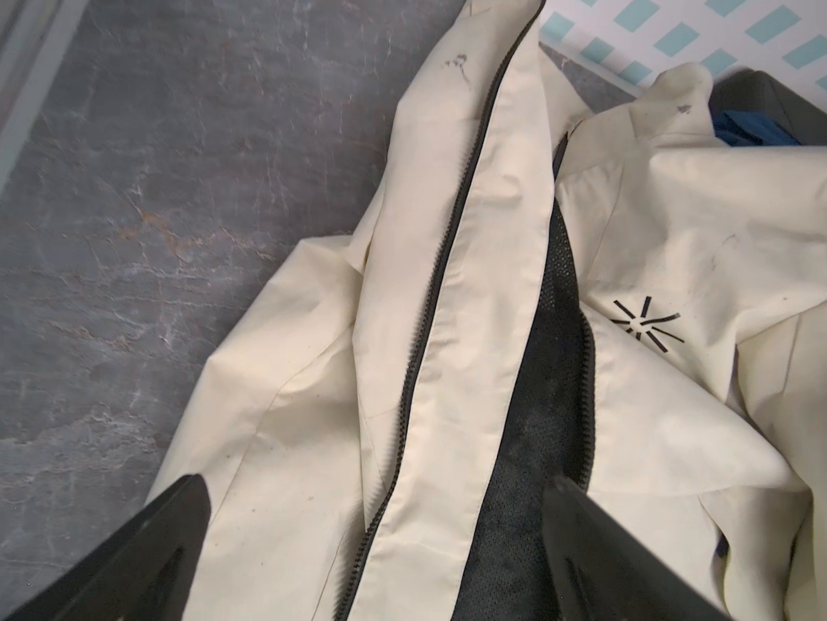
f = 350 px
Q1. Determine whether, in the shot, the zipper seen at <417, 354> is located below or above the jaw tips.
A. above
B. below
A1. A.

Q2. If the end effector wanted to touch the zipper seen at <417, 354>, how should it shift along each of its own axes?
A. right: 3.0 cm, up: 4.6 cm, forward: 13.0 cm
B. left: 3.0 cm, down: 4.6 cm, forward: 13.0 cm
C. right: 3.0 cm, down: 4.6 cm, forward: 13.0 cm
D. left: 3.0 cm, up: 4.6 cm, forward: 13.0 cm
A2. C.

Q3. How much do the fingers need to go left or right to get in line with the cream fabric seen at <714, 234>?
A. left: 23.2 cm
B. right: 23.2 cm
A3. B.

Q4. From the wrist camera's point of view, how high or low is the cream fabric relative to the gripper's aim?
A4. up: 2.0 cm

